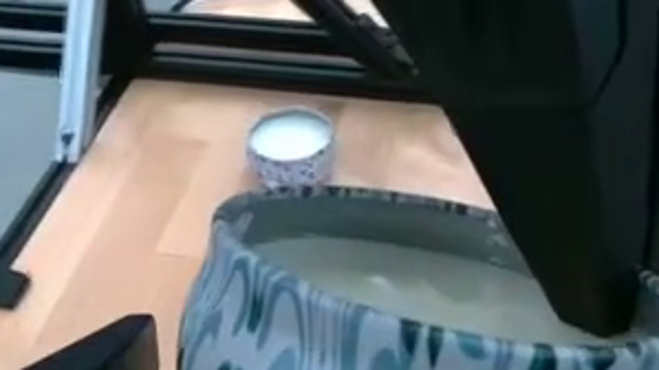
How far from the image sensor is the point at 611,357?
0.219 ft

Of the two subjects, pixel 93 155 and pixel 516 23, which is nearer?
pixel 516 23

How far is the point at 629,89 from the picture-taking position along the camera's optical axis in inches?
3.36

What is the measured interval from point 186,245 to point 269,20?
24.5 centimetres

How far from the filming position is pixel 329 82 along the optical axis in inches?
22.74

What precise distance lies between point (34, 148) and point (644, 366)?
0.547 metres

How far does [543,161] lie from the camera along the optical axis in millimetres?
93

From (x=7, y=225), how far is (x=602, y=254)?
0.477 metres

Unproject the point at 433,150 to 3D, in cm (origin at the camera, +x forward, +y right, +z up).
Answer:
(52.8, 7.6, 2.4)

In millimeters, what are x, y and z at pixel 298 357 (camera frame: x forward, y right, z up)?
(67, -3, -17)

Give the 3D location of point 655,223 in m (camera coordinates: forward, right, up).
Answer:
(0.095, 0.043, -0.005)

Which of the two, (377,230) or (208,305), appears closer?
(208,305)

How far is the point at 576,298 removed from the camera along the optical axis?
0.100 m

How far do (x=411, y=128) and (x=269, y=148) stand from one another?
0.120m

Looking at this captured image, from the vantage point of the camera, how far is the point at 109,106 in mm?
584

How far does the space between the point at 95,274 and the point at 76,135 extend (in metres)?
0.136

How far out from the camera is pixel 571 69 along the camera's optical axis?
0.083m

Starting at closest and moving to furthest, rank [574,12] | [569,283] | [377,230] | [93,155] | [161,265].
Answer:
[574,12] < [569,283] < [377,230] < [161,265] < [93,155]

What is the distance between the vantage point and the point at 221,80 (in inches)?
23.50

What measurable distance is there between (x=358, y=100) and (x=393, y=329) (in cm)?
51.9

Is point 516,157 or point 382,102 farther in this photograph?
point 382,102

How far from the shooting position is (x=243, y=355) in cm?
7.1

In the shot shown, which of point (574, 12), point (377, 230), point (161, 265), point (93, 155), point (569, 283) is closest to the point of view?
point (574, 12)
